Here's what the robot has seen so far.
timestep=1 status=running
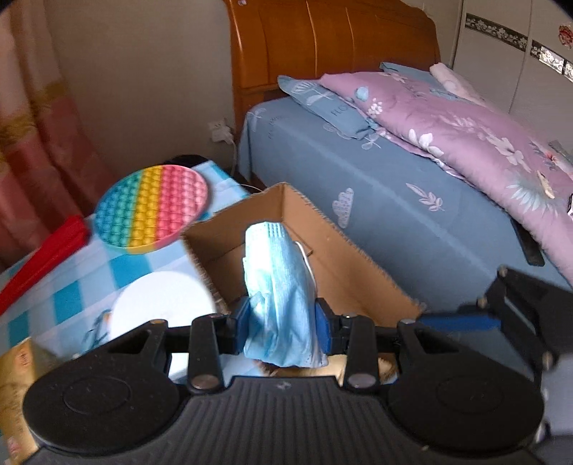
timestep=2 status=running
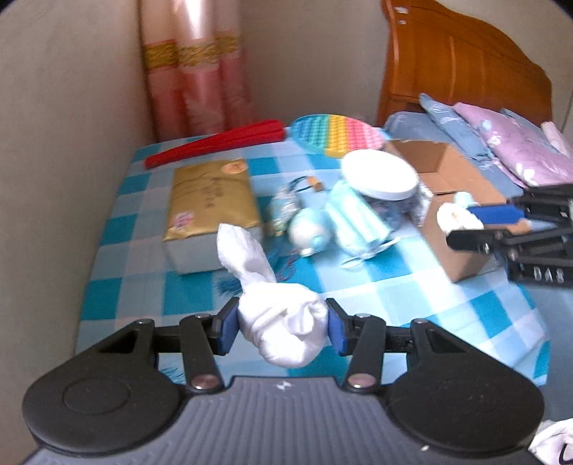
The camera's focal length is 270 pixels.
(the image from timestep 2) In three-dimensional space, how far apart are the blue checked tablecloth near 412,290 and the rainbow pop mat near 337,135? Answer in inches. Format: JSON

{"value_in": 15}

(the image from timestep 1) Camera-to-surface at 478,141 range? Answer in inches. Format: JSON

{"value_in": 23}

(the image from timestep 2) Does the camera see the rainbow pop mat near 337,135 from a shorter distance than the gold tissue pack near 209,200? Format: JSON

{"value": false}

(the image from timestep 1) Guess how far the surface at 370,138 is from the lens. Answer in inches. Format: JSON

{"value_in": 31}

